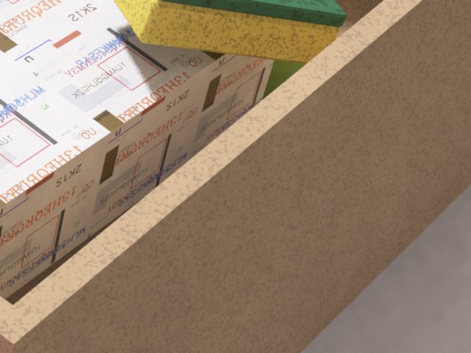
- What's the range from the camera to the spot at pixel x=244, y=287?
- 23.9 in
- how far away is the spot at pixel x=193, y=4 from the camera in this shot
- 24.0 in
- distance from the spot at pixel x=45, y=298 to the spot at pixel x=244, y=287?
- 5.1 in
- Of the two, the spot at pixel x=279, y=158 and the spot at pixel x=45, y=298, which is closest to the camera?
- the spot at pixel x=45, y=298
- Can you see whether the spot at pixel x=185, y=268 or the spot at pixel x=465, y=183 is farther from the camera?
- the spot at pixel x=465, y=183
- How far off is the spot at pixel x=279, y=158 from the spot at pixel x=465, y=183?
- 8.7 in
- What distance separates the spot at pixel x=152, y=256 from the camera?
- 20.7 in
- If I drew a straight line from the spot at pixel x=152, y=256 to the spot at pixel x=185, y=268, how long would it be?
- 1.1 in
